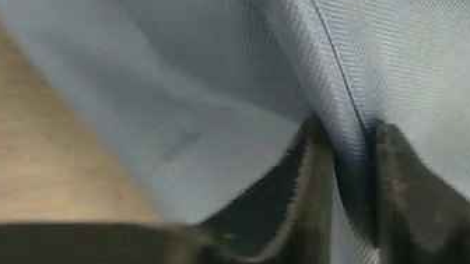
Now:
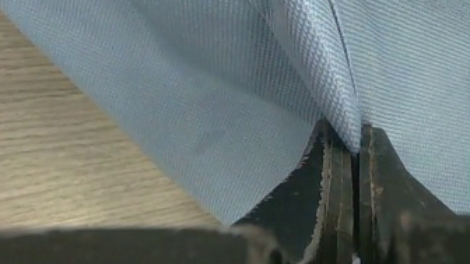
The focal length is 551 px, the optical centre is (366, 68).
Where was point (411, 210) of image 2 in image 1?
on the gripper
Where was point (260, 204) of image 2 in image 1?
on the gripper
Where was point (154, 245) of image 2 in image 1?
on the gripper
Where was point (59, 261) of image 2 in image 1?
on the gripper
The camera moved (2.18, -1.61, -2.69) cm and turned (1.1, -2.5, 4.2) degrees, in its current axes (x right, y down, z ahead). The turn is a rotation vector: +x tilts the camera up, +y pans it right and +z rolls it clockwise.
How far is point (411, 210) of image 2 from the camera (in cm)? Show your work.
Same point in image 1: it moves with the camera, so can't triangulate
Estimated depth ~ 8.7 cm
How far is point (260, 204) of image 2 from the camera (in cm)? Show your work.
Same point in image 1: it moves with the camera, so can't triangulate
Estimated depth ~ 9.0 cm
